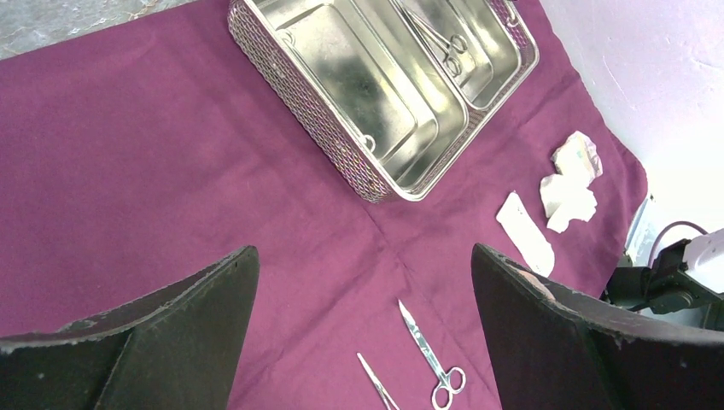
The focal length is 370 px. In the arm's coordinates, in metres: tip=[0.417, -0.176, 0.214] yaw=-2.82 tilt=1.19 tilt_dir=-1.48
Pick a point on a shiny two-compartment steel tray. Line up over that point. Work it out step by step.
Shiny two-compartment steel tray: at (393, 73)
Where the gripper would land: (250, 276)
Gap right in the image ~ 0.147 m
Gap up in the image ~ 0.241 m
Image right, in the arm's axes = (cos(yaw), sin(yaw)) = (cos(-2.82), sin(-2.82)) = (-0.949, -0.316)
Image up, in the arm's axes = (-sin(yaw), cos(yaw)) = (0.316, -0.949)
Move = gap right * image right + gap up * image up = 0.147 * (-0.949, -0.316) + 0.241 * (0.316, -0.949) = (-0.063, -0.275) m
Goal = tip + move = (0.417, -0.176) + (-0.063, -0.275) = (0.354, -0.451) m
Distance to move = sqrt((-0.063)**2 + (-0.275)**2) = 0.282 m
Lined up before moving (within 0.02 m)? 0.282 >= 0.02, so no
